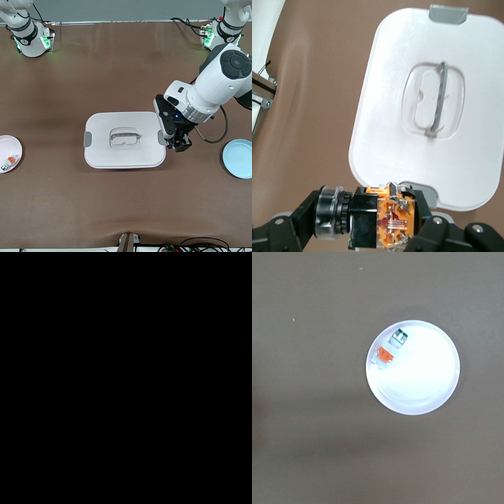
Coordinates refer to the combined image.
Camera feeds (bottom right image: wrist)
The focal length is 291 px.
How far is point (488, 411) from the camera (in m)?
0.597
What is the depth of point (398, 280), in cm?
55.8
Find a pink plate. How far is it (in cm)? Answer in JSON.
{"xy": [423, 388], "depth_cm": 59.1}
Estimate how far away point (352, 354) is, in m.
0.586
